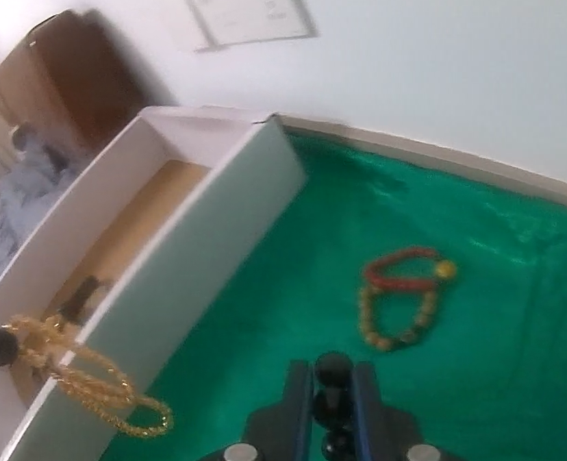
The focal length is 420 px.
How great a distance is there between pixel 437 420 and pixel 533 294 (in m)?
0.127

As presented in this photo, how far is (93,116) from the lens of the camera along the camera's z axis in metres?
0.721

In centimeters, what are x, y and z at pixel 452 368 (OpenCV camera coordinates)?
(12.6, 10.3, 28.6)

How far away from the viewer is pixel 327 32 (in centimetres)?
36.7

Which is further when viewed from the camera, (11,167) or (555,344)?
(11,167)

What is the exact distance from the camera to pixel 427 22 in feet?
0.934

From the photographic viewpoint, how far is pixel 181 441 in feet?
1.118

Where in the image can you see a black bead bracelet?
[337,404]

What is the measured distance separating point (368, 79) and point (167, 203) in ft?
1.156

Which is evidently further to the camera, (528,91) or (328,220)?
(328,220)

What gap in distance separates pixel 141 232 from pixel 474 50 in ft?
1.589

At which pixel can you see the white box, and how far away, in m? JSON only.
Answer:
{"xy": [213, 226], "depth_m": 0.418}

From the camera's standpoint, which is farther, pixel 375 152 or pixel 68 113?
pixel 68 113

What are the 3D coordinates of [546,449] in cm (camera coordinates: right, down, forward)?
(17.5, 14.6, 21.4)

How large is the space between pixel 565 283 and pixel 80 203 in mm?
633

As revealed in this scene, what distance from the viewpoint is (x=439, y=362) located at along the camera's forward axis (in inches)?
11.57

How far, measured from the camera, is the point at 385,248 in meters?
0.387

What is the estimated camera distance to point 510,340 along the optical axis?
27.8cm

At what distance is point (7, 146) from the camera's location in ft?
8.325
